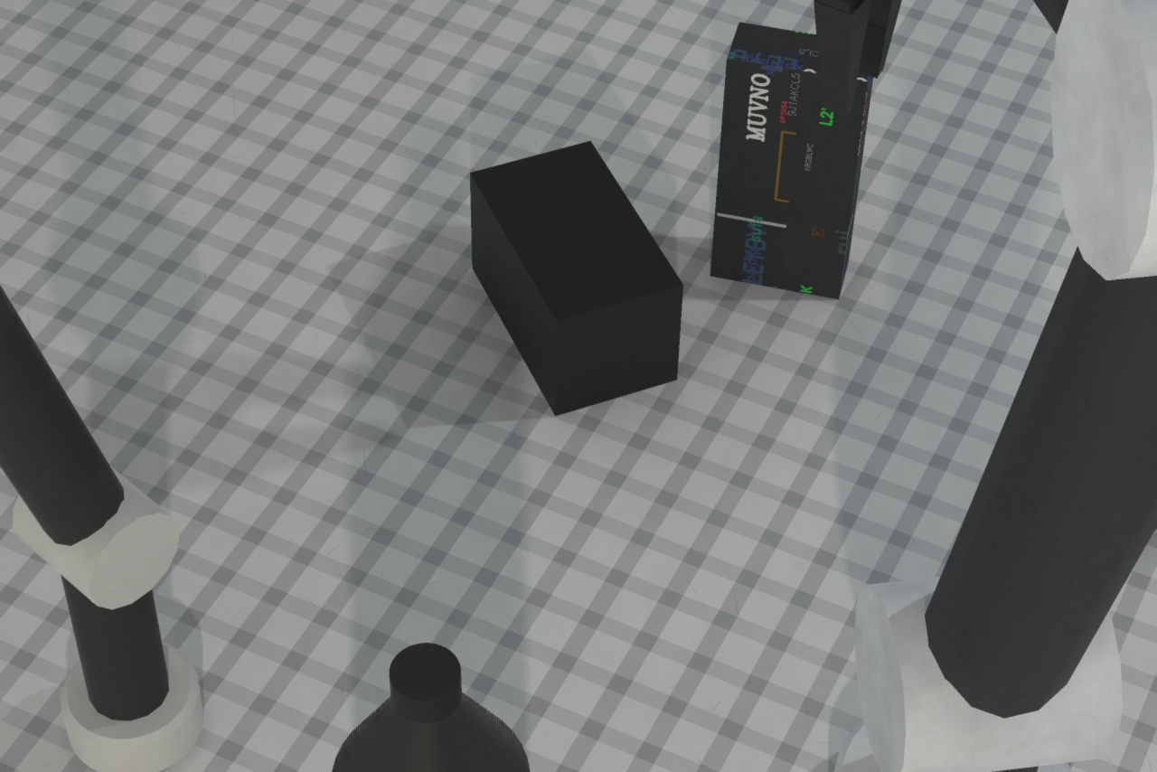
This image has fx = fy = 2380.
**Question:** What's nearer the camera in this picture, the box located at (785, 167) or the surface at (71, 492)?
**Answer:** surface at (71, 492)

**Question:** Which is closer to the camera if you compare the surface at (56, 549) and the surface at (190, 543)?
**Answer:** surface at (56, 549)

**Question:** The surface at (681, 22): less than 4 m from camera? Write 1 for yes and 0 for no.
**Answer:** 1

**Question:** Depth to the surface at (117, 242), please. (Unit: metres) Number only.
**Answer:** 1.62

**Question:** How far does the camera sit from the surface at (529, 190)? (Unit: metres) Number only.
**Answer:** 1.53

